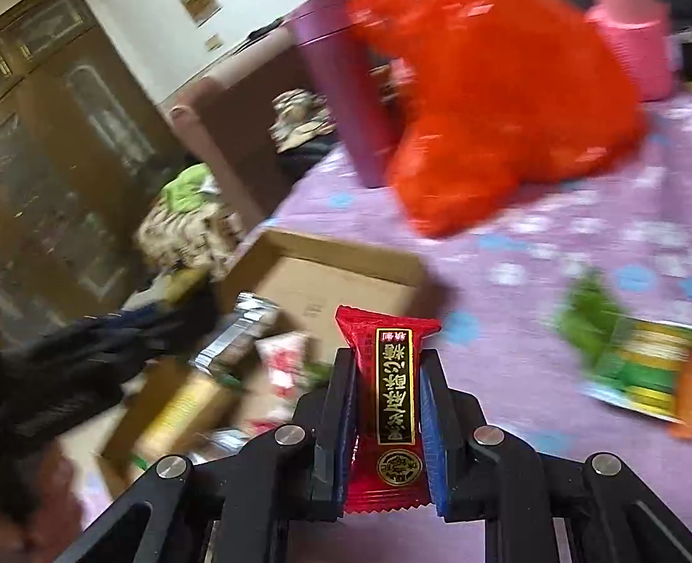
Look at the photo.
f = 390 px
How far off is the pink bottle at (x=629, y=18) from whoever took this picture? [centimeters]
About 23.9 centimeters from the camera.
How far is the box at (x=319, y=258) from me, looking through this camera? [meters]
Around 0.374 meters.
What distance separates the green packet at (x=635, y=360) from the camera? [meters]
Depth: 0.158 meters.
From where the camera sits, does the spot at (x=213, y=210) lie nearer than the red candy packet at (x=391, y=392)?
no
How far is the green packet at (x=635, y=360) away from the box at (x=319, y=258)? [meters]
About 0.286 meters.
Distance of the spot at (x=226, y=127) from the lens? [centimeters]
126.9 centimeters or so.
